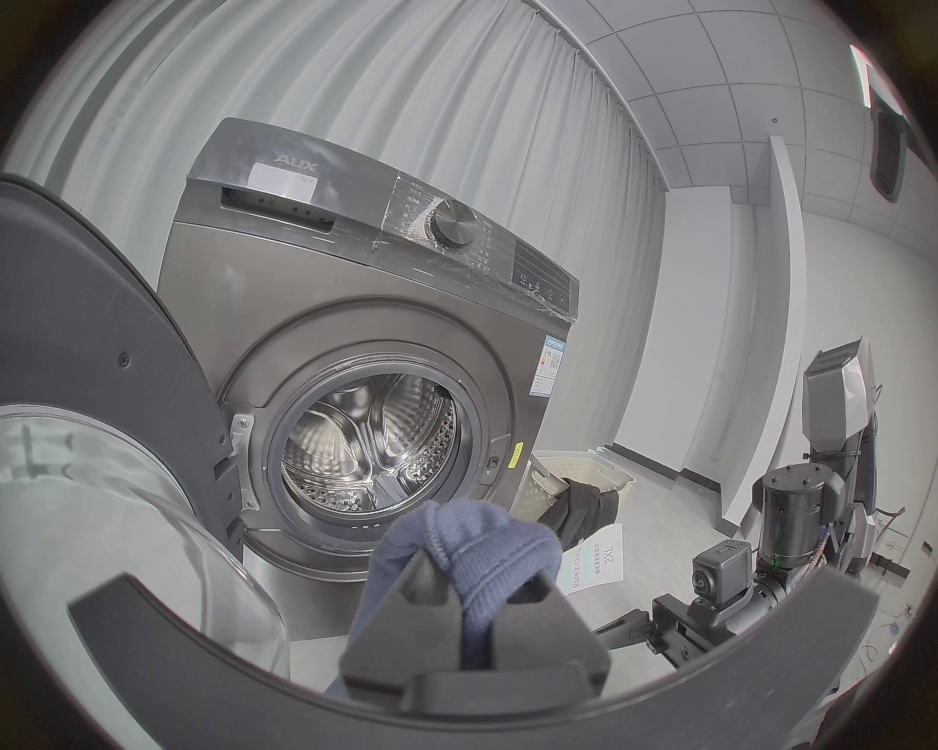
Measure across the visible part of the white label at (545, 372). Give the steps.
Actual size ≈ 11.2 cm
Endpoints: (539, 396), (556, 339)
Size in pixels = √((556 − 539)² + (396 − 339)²) = 59 px
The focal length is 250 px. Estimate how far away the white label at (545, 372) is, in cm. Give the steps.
Distance = focal length × actual size ÷ size in pixels = 250 × 11.2 ÷ 59 = 47.5 cm
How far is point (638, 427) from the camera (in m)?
2.085
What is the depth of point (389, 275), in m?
0.266
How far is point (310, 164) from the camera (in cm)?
18.4
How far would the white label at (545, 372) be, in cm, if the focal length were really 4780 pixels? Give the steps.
Distance = focal length × actual size ÷ size in pixels = 4780 × 11.2 ÷ 59 = 907.4 cm
